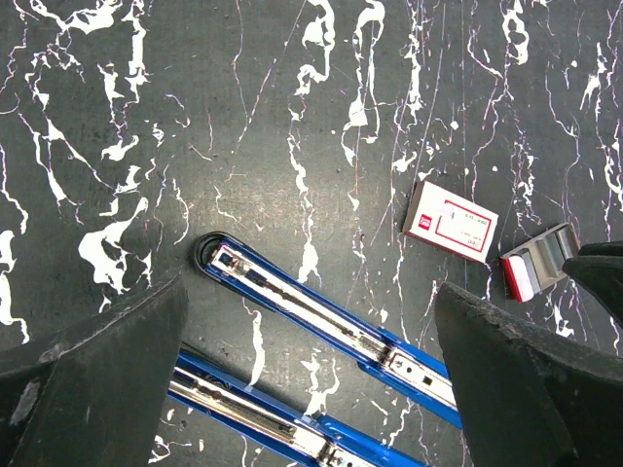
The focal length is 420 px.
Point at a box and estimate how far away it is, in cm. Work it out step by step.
Pixel: (447, 221)
Edges: (441, 247), (461, 197)
Apparent size = √((461 - 441)² + (247 - 197)²) = 54 px
Real size ≈ 4.0 cm
Depth = focal length · real size / apparent size = 420 · 4.0 / 54 = 31.1 cm
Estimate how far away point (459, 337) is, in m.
0.122
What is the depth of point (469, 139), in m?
0.324
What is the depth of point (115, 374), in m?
0.097
